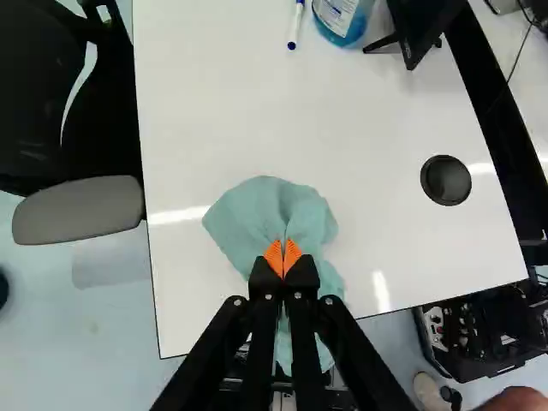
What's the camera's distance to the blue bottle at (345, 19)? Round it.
0.33 meters.
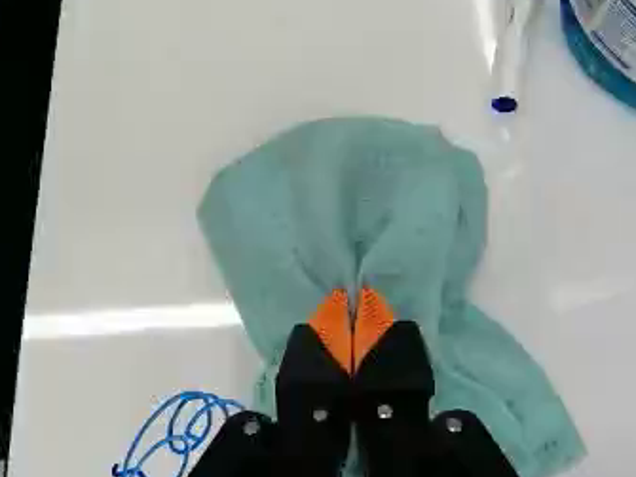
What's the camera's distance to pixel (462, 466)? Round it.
0.11 meters.
